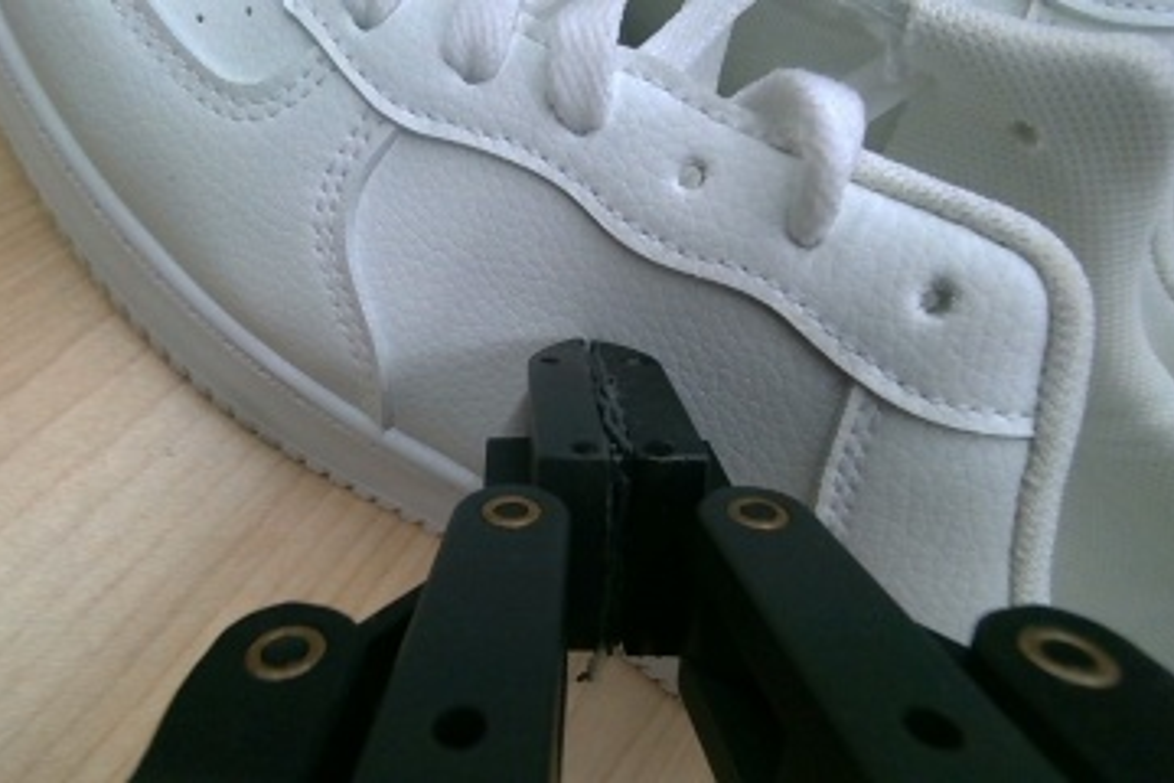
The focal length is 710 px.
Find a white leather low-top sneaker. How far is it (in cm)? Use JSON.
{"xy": [383, 190], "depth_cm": 12.3}
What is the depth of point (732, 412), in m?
0.101
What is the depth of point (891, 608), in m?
0.060
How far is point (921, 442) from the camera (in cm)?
10.8
